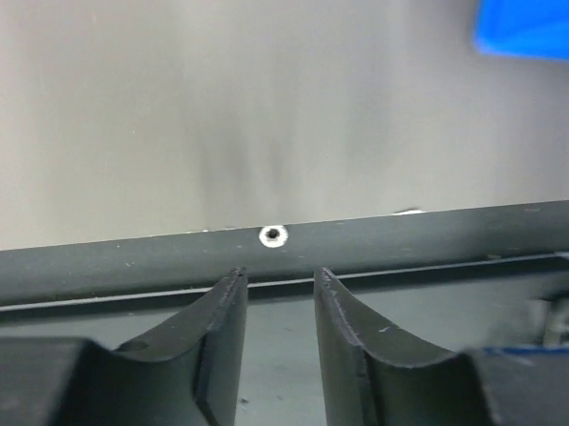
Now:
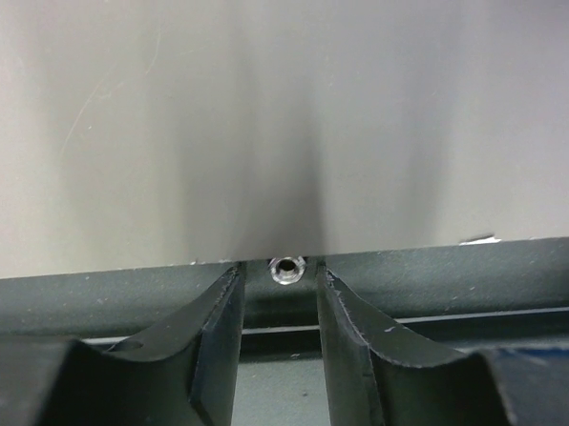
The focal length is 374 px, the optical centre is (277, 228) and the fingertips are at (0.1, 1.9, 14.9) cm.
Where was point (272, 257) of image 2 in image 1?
[262, 226]
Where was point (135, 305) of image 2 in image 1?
[155, 267]
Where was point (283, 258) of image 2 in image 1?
[270, 228]
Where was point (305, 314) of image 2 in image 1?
[288, 272]
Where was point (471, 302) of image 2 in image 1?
[406, 260]
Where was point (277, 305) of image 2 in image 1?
[266, 264]
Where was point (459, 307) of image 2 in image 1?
[398, 264]
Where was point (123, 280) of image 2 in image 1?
[147, 246]
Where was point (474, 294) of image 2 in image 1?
[409, 254]
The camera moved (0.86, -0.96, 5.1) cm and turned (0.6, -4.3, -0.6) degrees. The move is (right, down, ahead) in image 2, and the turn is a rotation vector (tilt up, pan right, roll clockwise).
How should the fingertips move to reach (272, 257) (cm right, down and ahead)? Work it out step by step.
In image 1: (262, 226)
Lens distortion: small
Without the rotation = (262, 226) rotated by (-0.6, 4.3, 0.6) degrees = (290, 230)
Parallax in y = 230 - 257 = -27 px
Pixels from centre = 230 - 228 = 2 px
Depth = (focal length * move down - pixels from centre * move ahead) / parallax = (374 * (-0.96) - 2 * 5.1) / (-27) = (-359.04 - 10.2) / (-27) = -369.24 / (-27) = 13.7 cm
Right of the camera = (x - centre x) * depth / focal length = (272 - 277) * 13.7 / 374 = -0.2 cm
Down from the camera = (y - centre y) * depth / focal length = (257 - 228) * 13.7 / 374 = 1.1 cm
From the fingertips = (right, down, depth) - fingertips = (-0.2, 1.1, 13.7) - (0.1, 1.9, 14.9) = (-0.3, -0.8, -1.2) cm
If I closed now, would that point be between the fingertips? maybe
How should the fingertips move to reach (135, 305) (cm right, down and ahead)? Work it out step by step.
In image 1: (155, 267)
Lens distortion: small
Without the rotation = (155, 267) rotated by (-0.6, 4.3, 0.6) degrees = (185, 269)
Parallax in x = 185 - 135 = 50 px
Pixels from centre = 185 - 277 = -92 px
Depth = (focal length * move right - pixels from centre * move ahead) / parallax = (374 * 0.86 - (-92) * 5.1) / 50 = (321.64 - (-469.2)) / 50 = 790.84 / 50 = 15.8 cm
Right of the camera = (x - centre x) * depth / focal length = (135 - 277) * 15.8 / 374 = -6.0 cm
Down from the camera = (y - centre y) * depth / focal length = (305 - 228) * 15.8 / 374 = 3.3 cm
From the fingertips = (right, down, depth) - fingertips = (-6.0, 3.3, 15.8) - (0.1, 1.9, 14.9) = (-6.1, 1.4, 0.9) cm
If I closed now, would that point be between the fingertips? no
